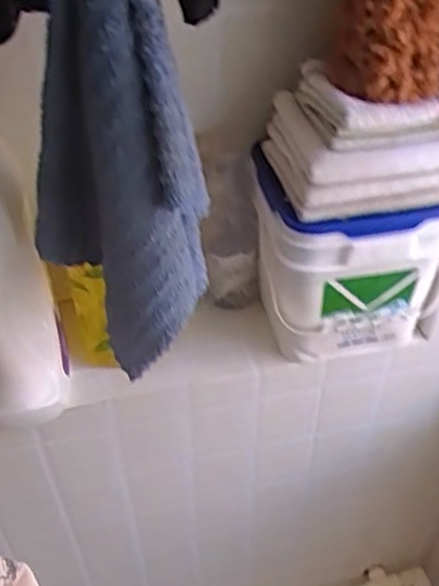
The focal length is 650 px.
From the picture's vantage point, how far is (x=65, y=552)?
0.898 meters

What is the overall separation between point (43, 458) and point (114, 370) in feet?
0.462

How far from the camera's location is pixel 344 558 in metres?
1.151

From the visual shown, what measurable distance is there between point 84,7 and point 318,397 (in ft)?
1.791

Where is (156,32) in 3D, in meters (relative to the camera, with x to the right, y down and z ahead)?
(-0.038, -0.157, 0.441)

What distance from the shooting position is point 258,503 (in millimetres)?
974

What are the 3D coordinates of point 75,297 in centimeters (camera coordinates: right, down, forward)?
(-15.1, 1.0, 70.2)

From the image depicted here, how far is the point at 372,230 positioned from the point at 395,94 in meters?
0.128

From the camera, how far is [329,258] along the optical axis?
0.673m

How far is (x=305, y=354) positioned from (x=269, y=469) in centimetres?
22.9

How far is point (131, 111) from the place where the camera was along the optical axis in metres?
0.466

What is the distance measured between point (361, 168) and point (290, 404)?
1.059ft

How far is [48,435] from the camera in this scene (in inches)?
29.43

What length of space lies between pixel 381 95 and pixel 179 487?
56.8 centimetres

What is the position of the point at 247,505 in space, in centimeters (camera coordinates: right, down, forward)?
(4.5, 33.7, 97.4)

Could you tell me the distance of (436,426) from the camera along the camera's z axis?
96.6 cm

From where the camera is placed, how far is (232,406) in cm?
80.4

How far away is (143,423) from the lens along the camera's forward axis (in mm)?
784
